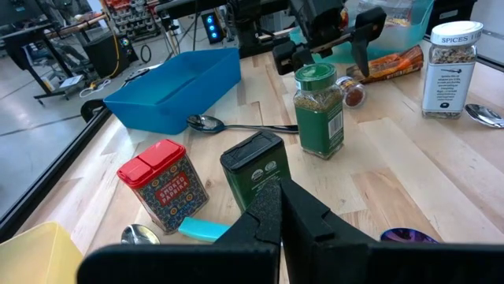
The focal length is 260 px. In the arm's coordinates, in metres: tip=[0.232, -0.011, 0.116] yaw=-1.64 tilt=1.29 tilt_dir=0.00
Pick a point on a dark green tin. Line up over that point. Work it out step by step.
Dark green tin: pixel (256, 170)
Spot straight below the gripper: below the image
Error right in the image ≈ -0.027 m
Error up in the image ≈ 0.095 m
Image right, in the arm's axes = (cos(yaw), sin(yaw)) = (cos(-1.64), sin(-1.64)) = (-0.069, -0.998)
Image up, in the arm's axes = (-sin(yaw), cos(yaw)) = (0.998, -0.069)
Move = error right · image right + error up · image up = -0.027 · (-0.069, -0.998) + 0.095 · (0.998, -0.069) = (0.097, 0.020) m
Target = tip + move = (0.232, -0.011) + (0.097, 0.020) = (0.329, 0.009) m
Distance to move = √(0.097² + 0.020²) = 0.099 m
Already lined up (within 0.02 m)? 0.099 ≥ 0.02, so no
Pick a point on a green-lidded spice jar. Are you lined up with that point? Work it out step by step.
Green-lidded spice jar: pixel (320, 110)
Spot straight below the gripper: below the image
Error right in the image ≈ 0.046 m
Error up in the image ≈ 0.167 m
Image right, in the arm's axes = (cos(yaw), sin(yaw)) = (cos(-1.64), sin(-1.64)) = (-0.069, -0.998)
Image up, in the arm's axes = (-sin(yaw), cos(yaw)) = (0.998, -0.069)
Move = error right · image right + error up · image up = 0.046 · (-0.069, -0.998) + 0.167 · (0.998, -0.069) = (0.163, -0.057) m
Target = tip + move = (0.232, -0.011) + (0.163, -0.057) = (0.395, -0.068) m
Distance to move = √(0.163² + (-0.057)²) = 0.173 m
Lined up (within 0.02 m)? 0.173 ≥ 0.02, so no
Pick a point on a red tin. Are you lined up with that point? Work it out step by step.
Red tin: pixel (161, 185)
Spot straight below the gripper: below the image
Error right in the image ≈ -0.126 m
Error up in the image ≈ 0.105 m
Image right, in the arm's axes = (cos(yaw), sin(yaw)) = (cos(-1.64), sin(-1.64)) = (-0.069, -0.998)
Image up, in the arm's axes = (-sin(yaw), cos(yaw)) = (0.998, -0.069)
Move = error right · image right + error up · image up = -0.126 · (-0.069, -0.998) + 0.105 · (0.998, -0.069) = (0.113, 0.119) m
Target = tip + move = (0.232, -0.011) + (0.113, 0.119) = (0.345, 0.108) m
Distance to move = √(0.113² + 0.119²) = 0.164 m
Lined up (within 0.02 m)? 0.164 ≥ 0.02, so no
